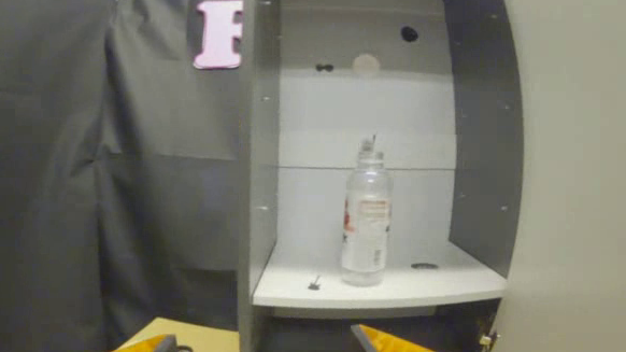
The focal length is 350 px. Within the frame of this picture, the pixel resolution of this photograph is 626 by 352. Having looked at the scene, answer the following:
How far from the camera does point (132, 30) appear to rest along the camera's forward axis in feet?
3.60

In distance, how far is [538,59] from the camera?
36.3 cm

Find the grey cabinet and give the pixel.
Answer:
[267, 195]

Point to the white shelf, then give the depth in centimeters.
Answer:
(321, 290), 47.4 centimeters

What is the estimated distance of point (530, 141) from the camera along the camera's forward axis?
400mm

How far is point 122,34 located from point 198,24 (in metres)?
0.31

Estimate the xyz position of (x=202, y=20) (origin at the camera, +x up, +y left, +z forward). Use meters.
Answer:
(0.677, 0.405, 1.147)

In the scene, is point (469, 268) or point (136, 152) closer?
point (469, 268)

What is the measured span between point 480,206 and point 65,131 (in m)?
1.17

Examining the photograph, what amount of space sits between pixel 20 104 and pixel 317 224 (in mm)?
912

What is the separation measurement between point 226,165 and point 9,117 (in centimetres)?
69.2

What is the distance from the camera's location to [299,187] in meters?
0.74

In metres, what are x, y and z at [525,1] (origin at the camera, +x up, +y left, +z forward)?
(0.262, -0.313, 0.355)

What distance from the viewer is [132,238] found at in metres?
1.03

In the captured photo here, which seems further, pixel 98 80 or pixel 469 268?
pixel 98 80

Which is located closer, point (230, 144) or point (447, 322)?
point (447, 322)

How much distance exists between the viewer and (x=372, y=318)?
72.3cm

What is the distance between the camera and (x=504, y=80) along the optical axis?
0.47m

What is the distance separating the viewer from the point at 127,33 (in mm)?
1084

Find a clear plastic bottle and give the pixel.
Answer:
(366, 216)
